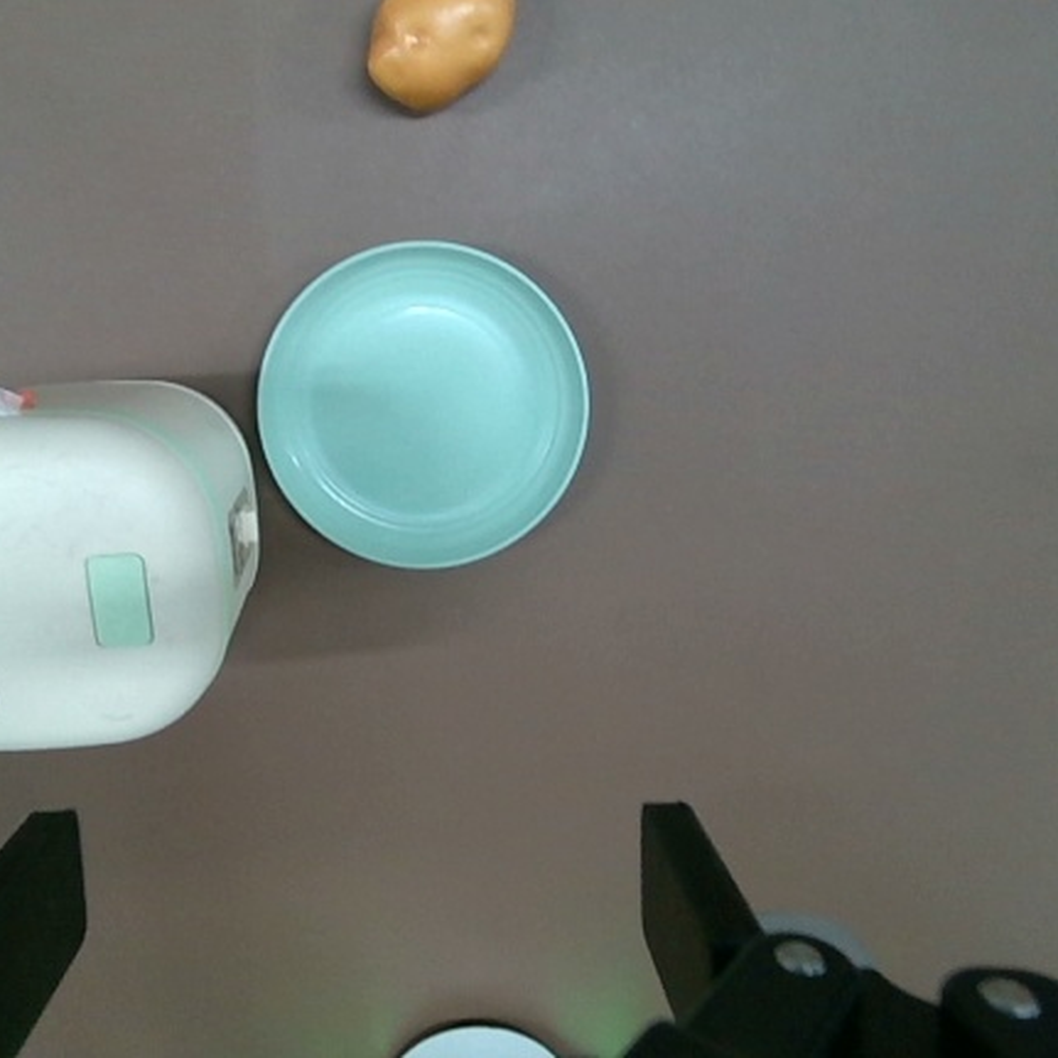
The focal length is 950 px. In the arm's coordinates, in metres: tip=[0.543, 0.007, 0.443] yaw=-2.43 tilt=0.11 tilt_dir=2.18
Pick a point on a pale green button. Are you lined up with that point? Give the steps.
Pale green button: pixel (116, 578)
Spot straight below the gripper: (424, 387)
Offset right in the picture ≈ -0.136 m
Offset up in the picture ≈ -0.055 m
Picture right, in the arm's axes = (cos(yaw), sin(yaw)) = (cos(-2.43), sin(-2.43)) = (-0.757, -0.653)
Picture up, in the arm's axes = (-sin(yaw), cos(yaw)) = (0.653, -0.757)
Move = offset right * picture right + offset up * picture up = -0.136 * (-0.757, -0.653) + (-0.055) * (0.653, -0.757) = (0.067, 0.130) m
Goal = tip + move = (0.543, 0.007) + (0.067, 0.130) = (0.610, 0.137) m
Length of the move = sqrt(0.067^2 + 0.130^2) = 0.146 m
Lined up (within 0.02 m)? 0.146 >= 0.02, so no
